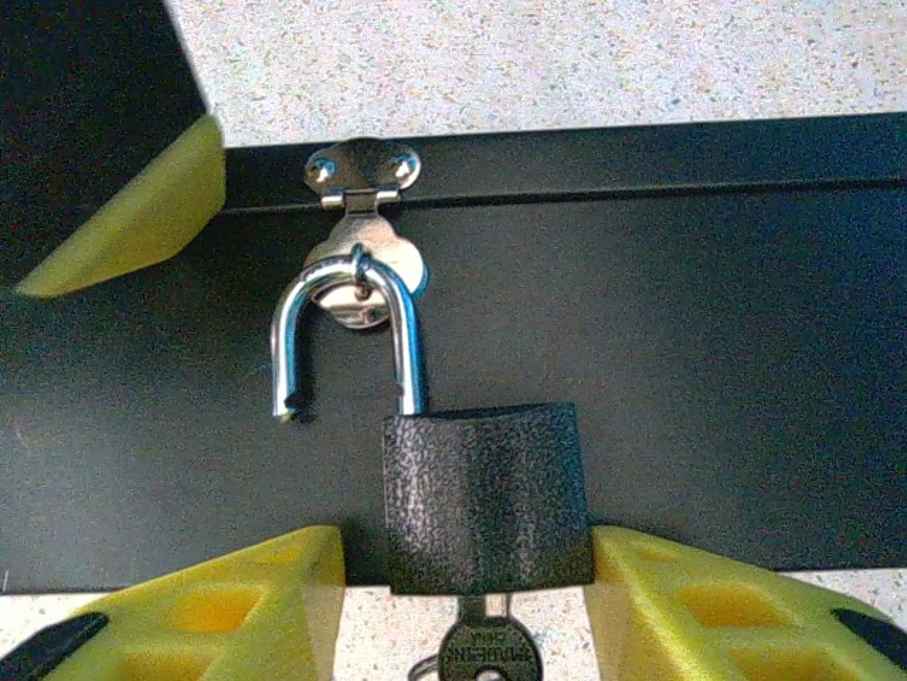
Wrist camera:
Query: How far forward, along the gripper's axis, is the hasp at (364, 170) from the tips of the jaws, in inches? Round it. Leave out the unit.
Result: 2
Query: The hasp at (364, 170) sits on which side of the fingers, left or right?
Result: left
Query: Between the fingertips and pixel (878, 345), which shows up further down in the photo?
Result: the fingertips
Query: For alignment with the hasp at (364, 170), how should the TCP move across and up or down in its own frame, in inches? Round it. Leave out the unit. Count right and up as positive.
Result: (-1, 2)
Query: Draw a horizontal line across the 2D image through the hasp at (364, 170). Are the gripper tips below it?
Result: yes
